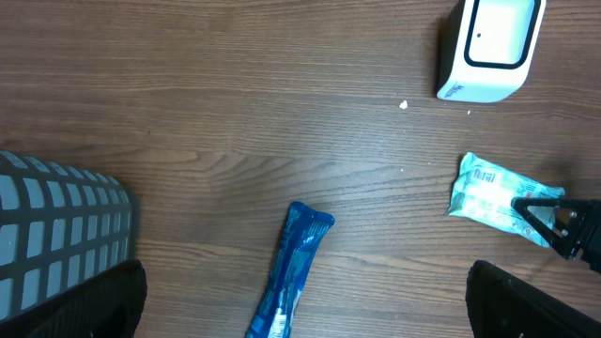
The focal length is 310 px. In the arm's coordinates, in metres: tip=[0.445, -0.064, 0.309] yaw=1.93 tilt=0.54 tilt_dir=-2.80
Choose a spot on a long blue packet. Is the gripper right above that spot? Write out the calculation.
Long blue packet: at (310, 223)
Going straight down, the gripper lands at: (297, 217)
Offset right in the image ≈ 0.016 m
Offset up in the image ≈ -0.007 m
Image right, in the arm's axes = (cos(yaw), sin(yaw)) = (cos(1.93), sin(1.93)) = (-0.352, 0.936)
Image up, in the arm's axes = (-sin(yaw), cos(yaw)) = (-0.936, -0.352)
Move = offset right * image right + offset up * image up = 0.016 * (-0.352, 0.936) + (-0.007) * (-0.936, -0.352) = (0.001, 0.017) m
Goal = tip + move = (0.445, -0.064) + (0.001, 0.017) = (0.446, -0.047) m
Length of the move = sqrt(0.001^2 + 0.017^2) = 0.017 m
Lined up (within 0.02 m)? 0.017 < 0.02, so yes
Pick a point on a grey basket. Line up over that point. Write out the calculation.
Grey basket: at (68, 207)
Going straight down, the gripper lands at: (297, 217)
Offset right in the image ≈ -0.195 m
Offset up in the image ≈ 0.015 m
Image right, in the arm's axes = (cos(yaw), sin(yaw)) = (cos(1.93), sin(1.93)) = (-0.352, 0.936)
Image up, in the arm's axes = (-sin(yaw), cos(yaw)) = (-0.936, -0.352)
Move = offset right * image right + offset up * image up = -0.195 * (-0.352, 0.936) + 0.015 * (-0.936, -0.352) = (0.055, -0.188) m
Goal = tip + move = (0.445, -0.064) + (0.055, -0.188) = (0.500, -0.252) m
Length of the move = sqrt(0.055^2 + (-0.188)^2) = 0.196 m
Lined up already (within 0.02 m)? 0.196 >= 0.02, so no
